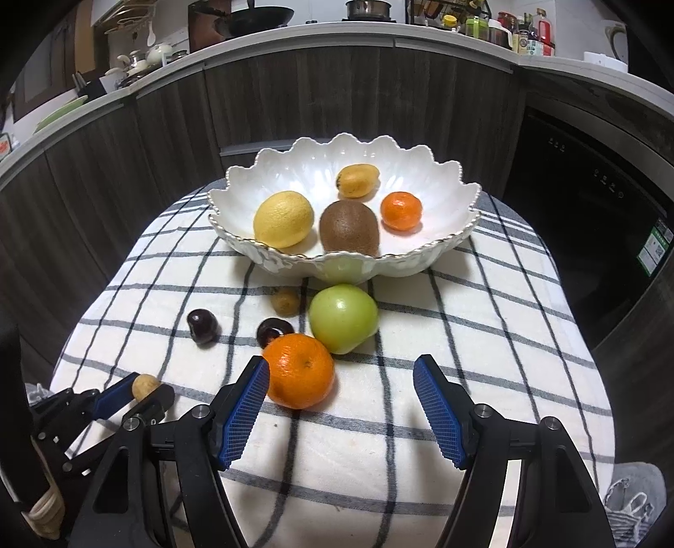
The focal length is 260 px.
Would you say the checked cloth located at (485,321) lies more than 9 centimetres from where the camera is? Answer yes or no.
Yes.

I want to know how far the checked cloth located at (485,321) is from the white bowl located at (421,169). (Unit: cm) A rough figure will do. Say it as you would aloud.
Twenty-two centimetres.

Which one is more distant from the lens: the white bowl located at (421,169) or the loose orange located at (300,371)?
The white bowl.

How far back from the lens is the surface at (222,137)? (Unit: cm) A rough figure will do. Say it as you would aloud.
Seventy-one centimetres.

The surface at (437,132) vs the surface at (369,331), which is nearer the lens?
The surface at (369,331).

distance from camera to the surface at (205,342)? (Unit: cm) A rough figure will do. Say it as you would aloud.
Nineteen centimetres.

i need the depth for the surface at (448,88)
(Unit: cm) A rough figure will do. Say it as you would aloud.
Fifty-three centimetres.

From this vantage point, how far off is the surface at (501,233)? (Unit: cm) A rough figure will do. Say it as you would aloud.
Twenty-nine centimetres.

